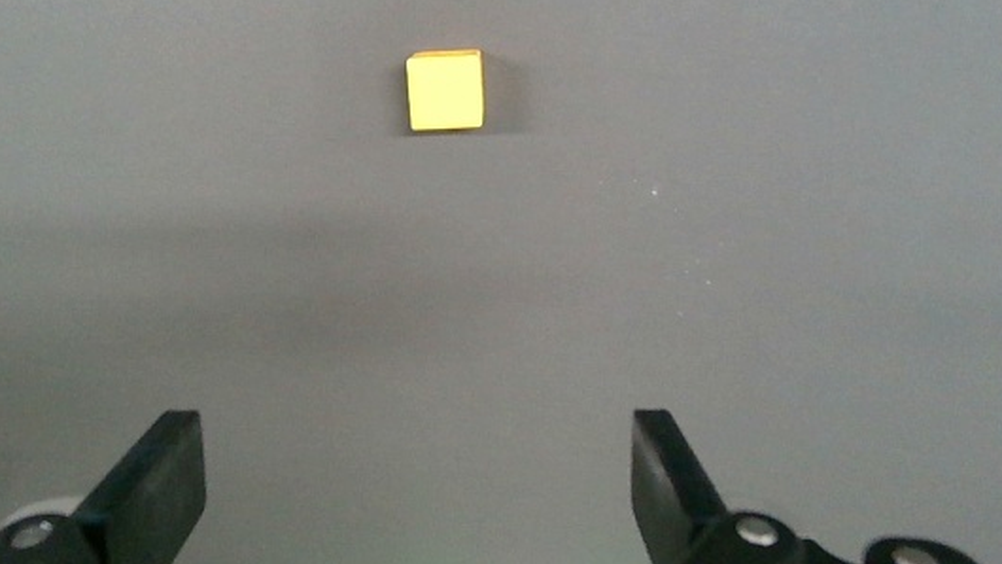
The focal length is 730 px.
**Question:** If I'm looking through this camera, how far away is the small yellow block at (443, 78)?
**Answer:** Maybe 50.7 cm.

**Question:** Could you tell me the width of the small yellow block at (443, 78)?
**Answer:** About 5.2 cm, judging by the image.

